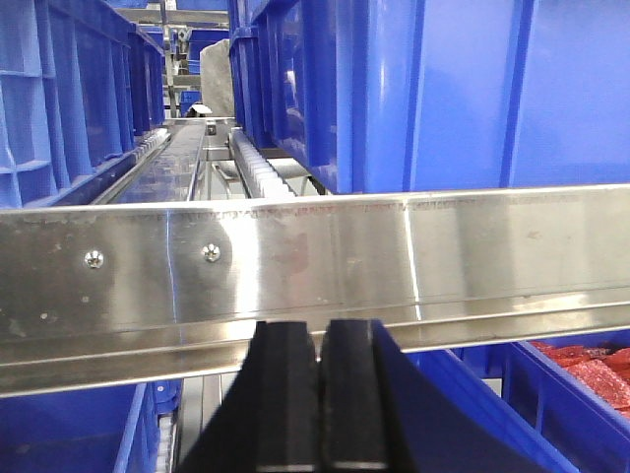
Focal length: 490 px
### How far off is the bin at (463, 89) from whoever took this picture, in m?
About 0.291 m from the camera.

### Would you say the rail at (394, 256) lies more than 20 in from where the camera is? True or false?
false

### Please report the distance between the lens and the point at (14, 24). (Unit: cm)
28.4 cm, roughly.

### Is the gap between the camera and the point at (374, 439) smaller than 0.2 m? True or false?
true

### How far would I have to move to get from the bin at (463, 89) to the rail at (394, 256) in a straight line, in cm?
Estimated: 10.9 cm.

